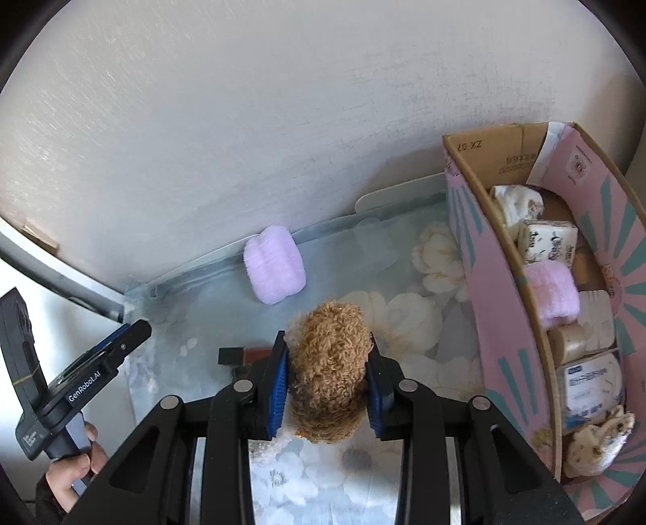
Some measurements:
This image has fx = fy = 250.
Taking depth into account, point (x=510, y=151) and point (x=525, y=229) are 0.074 metres apart.
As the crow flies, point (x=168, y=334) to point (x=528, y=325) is 0.410 metres.
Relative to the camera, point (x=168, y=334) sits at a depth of 0.313 metres.
